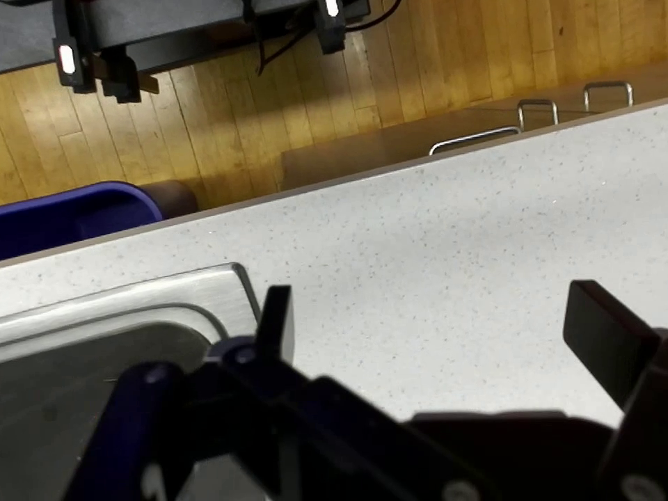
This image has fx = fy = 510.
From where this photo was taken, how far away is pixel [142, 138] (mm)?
1230

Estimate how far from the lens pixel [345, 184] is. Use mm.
427

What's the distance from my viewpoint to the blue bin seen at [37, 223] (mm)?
913

